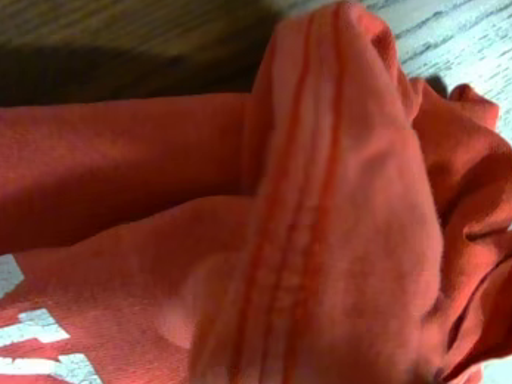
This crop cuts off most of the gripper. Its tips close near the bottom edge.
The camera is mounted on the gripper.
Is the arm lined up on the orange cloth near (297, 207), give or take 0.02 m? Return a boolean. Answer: false
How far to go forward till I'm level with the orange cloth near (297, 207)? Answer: About 0.6 cm, forward only.
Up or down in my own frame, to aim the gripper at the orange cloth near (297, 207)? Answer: The gripper should go up.
